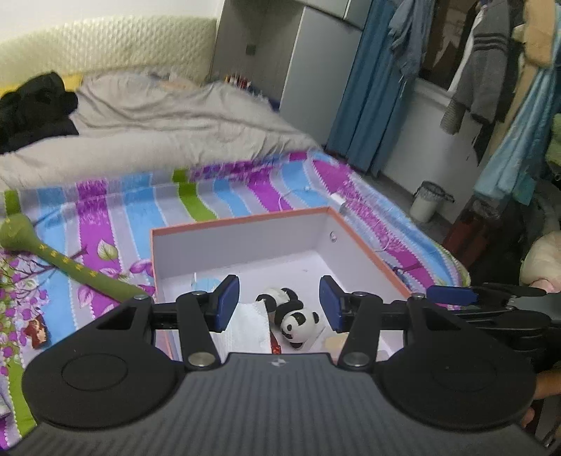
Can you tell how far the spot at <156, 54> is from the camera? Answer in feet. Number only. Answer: 4.5
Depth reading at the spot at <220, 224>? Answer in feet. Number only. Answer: 1.4
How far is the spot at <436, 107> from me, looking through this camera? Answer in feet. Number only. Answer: 5.7
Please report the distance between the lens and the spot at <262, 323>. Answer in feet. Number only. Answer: 1.1
